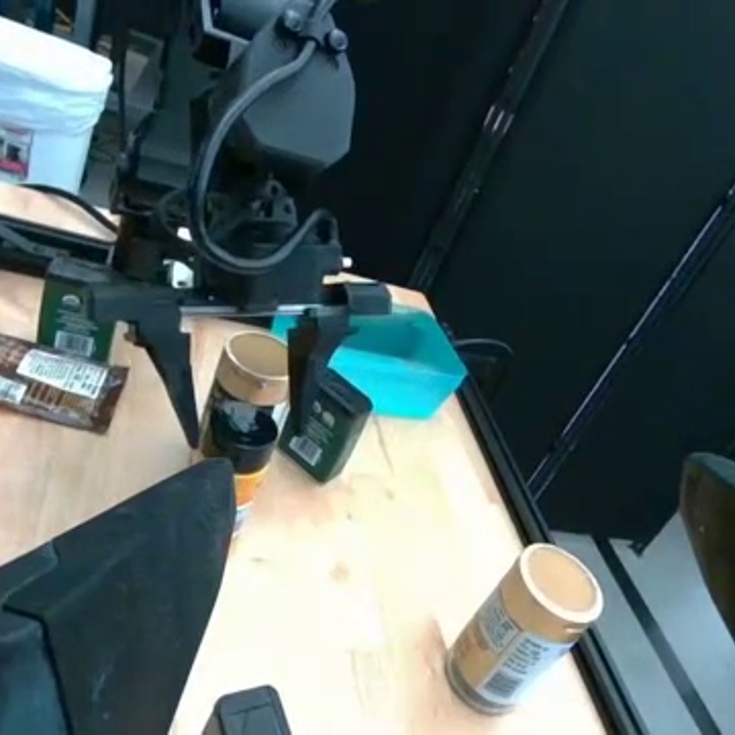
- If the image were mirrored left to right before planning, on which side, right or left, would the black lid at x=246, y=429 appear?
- Right
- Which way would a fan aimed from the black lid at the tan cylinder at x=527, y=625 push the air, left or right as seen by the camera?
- Right
